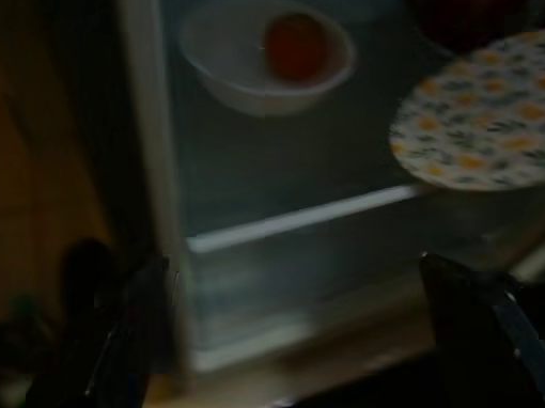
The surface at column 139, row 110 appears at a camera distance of 6.8 inches.
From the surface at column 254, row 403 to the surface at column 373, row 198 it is 13.8 inches.
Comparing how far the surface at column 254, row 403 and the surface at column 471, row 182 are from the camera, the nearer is the surface at column 471, row 182.
